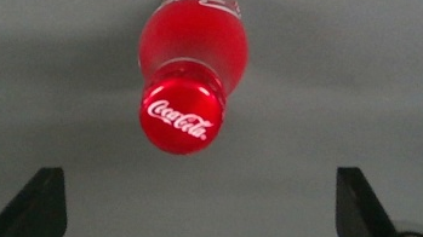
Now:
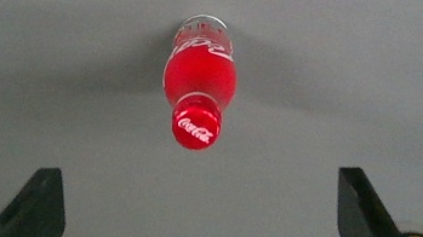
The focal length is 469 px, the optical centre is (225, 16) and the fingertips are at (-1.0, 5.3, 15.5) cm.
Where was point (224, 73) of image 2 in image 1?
[226, 32]
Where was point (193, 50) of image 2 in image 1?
[177, 4]
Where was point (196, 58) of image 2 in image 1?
[182, 12]
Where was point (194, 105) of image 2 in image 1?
[175, 76]
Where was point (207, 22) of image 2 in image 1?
out of view
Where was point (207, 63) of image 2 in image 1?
[198, 18]
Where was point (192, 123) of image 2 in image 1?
[172, 109]
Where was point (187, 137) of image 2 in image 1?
[166, 132]
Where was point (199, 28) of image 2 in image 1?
out of view
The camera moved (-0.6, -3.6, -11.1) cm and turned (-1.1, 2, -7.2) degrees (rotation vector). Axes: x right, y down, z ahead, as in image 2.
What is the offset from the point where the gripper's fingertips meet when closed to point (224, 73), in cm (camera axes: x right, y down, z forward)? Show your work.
Same point in image 1: (226, 32)
Lens distortion: small
Corrected for the turn = (226, 32) rotated by (1.1, -2, 7.2) degrees = (208, 22)
Disparity in y = 22 - 73 = -51 px
Pixels from centre = 22 - 16 = 6 px
Depth = (focal length * move down - pixels from centre * move ahead) / disparity = (469 * (-3.6) - 6 * (-11.1)) / (-51) = (-1688.4 - (-66.6)) / (-51) = -1621.8 / (-51) = 31.8 cm
Right of the camera = (x - centre x) * depth / focal length = (224 - 225) * 31.8 / 469 = -0.1 cm
Down from the camera = (y - centre y) * depth / focal length = (73 - 16) * 31.8 / 469 = 3.9 cm
From the fingertips = (right, down, depth) - fingertips = (-0.1, 3.9, 31.8) - (-1.0, 5.3, 15.5) = (0.9, -1.4, 16.3) cm
Between the fingers? no
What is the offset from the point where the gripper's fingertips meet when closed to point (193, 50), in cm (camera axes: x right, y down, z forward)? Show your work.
Same point in image 1: (177, 4)
Lens distortion: small
Corrected for the turn = (177, 4) rotated by (1.1, -2, 7.2) degrees = (163, -12)
Disparity in y = -12 - 50 = -62 px
Pixels from centre = -12 - 16 = -28 px
Depth = (focal length * move down - pixels from centre * move ahead) / disparity = (469 * (-3.6) - (-28) * (-11.1)) / (-62) = (-1688.4 - 310.8) / (-62) = -1999.2 / (-62) = 32.2 cm
Right of the camera = (x - centre x) * depth / focal length = (193 - 225) * 32.2 / 469 = -2.2 cm
Down from the camera = (y - centre y) * depth / focal length = (50 - 16) * 32.2 / 469 = 2.3 cm
From the fingertips = (right, down, depth) - fingertips = (-2.2, 2.3, 32.2) - (-1.0, 5.3, 15.5) = (-1.2, -3.0, 16.7) cm
Between the fingers? no
